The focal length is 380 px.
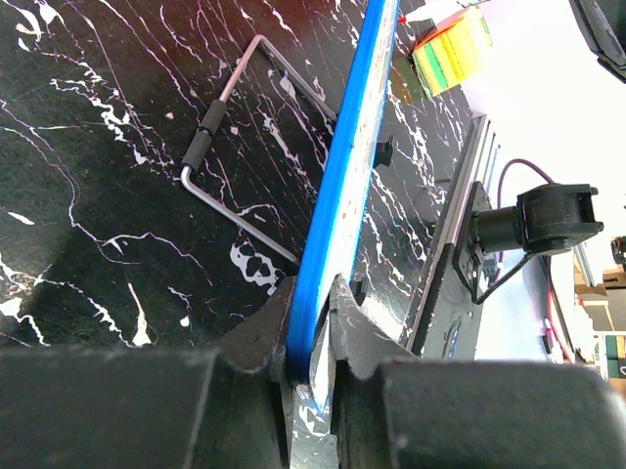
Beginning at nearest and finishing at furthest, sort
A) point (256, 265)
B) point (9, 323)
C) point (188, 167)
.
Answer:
point (9, 323), point (188, 167), point (256, 265)

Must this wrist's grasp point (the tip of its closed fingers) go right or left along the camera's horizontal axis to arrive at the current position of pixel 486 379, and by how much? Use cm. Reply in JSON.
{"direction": "right", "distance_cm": 1.7}

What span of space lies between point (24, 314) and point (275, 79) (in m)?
0.24

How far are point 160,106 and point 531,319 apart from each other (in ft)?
2.57

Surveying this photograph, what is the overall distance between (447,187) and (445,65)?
6.68 inches

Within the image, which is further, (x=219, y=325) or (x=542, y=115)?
(x=542, y=115)

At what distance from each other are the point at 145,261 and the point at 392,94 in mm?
372

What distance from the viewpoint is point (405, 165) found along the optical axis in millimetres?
461

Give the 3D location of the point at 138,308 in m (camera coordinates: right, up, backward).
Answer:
(-0.094, -0.037, -0.202)

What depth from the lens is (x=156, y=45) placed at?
23.5 centimetres

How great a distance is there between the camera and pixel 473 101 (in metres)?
0.73

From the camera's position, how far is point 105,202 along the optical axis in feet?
0.65

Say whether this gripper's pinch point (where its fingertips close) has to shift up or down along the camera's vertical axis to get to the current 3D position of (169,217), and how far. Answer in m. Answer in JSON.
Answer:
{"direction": "up", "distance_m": 0.031}

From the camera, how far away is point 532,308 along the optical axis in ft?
2.52

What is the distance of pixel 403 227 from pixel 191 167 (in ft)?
0.87

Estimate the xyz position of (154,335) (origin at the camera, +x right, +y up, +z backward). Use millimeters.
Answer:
(-87, -53, -206)

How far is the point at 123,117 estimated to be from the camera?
213mm

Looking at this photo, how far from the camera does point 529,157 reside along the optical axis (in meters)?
0.81

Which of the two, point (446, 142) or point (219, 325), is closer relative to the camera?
point (219, 325)

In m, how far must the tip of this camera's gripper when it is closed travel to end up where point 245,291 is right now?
0.12

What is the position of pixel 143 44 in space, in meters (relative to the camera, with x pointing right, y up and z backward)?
(-0.104, 0.118, -0.229)

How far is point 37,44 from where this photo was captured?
0.19m

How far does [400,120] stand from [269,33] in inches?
8.39

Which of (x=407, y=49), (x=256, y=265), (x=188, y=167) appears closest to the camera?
(x=188, y=167)

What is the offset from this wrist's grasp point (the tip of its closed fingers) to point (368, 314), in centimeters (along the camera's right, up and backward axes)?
(5.2, -5.1, -20.6)

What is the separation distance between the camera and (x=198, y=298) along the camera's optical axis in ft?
0.75
